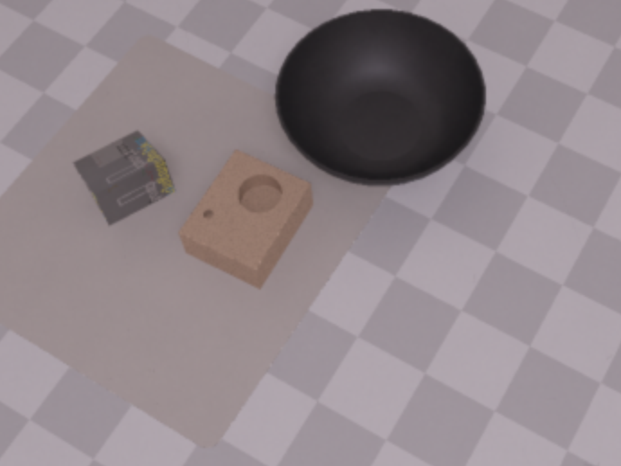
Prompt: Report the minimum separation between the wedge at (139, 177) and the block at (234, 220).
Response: 3.8 cm

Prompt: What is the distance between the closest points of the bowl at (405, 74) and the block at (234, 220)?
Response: 1.3 cm

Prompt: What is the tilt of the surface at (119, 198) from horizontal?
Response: 90 deg

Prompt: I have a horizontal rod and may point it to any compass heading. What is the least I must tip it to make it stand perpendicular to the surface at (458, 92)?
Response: 38 deg

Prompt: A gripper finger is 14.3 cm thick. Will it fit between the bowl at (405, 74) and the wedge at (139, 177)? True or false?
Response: False

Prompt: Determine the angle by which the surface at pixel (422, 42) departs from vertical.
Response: 30 deg

